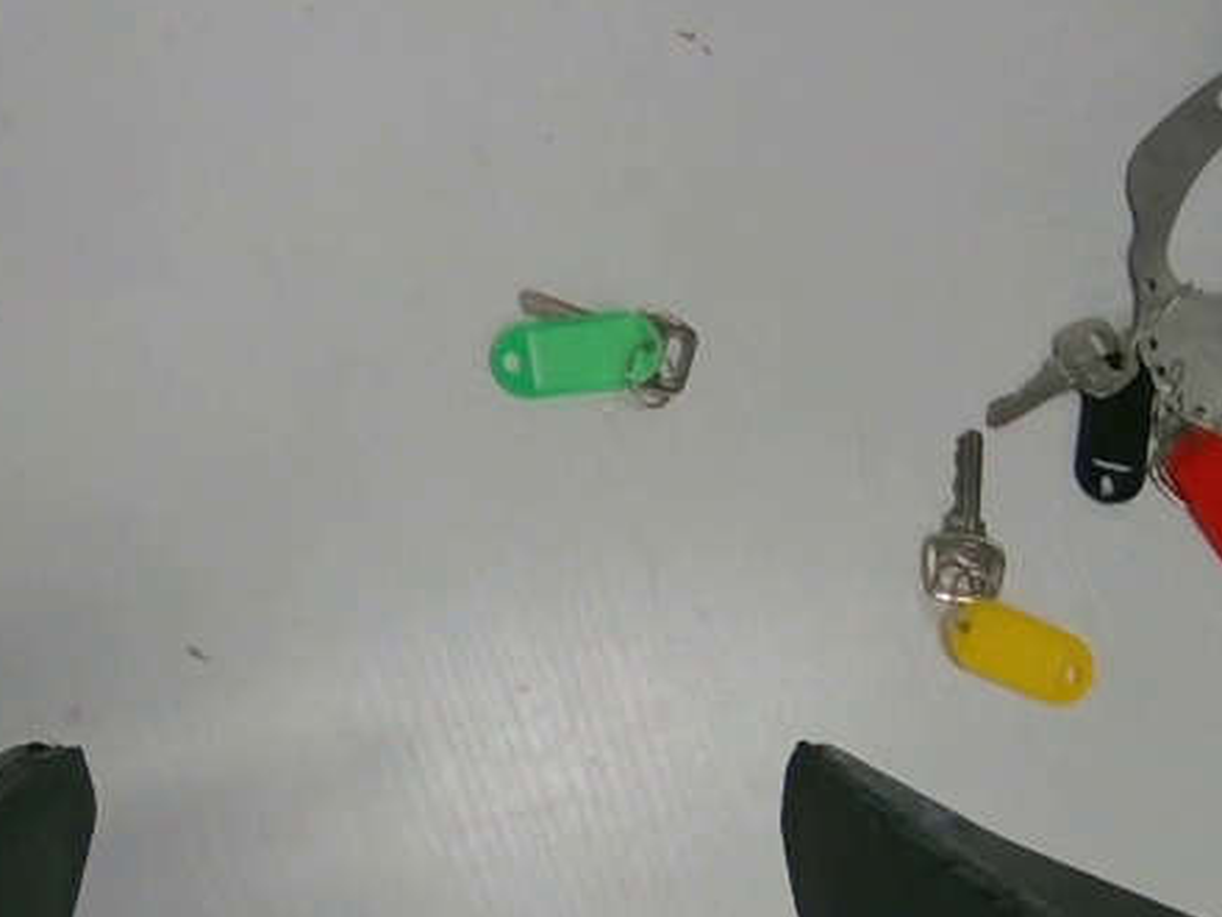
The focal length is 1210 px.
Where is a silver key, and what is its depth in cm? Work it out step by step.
Location: (959, 554)
Edges: (963, 434), (963, 601)
Apparent span = 601 - 434 = 167 px
Actual span: about 5.1 cm
Depth = focal length * actual span / apparent span = 1210 * 5.1 / 167 = 37.0 cm
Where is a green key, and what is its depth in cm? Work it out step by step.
Location: (592, 354)
Edges: (492, 363), (663, 347)
Apparent span = sqrt((663 - 492)^2 + (363 - 347)^2) = 172 px
Actual span: about 5.0 cm
Depth = focal length * actual span / apparent span = 1210 * 5.0 / 172 = 35.2 cm
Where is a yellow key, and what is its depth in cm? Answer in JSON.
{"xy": [1017, 651], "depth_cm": 35.6}
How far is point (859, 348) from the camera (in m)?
0.362
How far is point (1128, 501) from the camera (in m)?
0.370
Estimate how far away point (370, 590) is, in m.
0.334
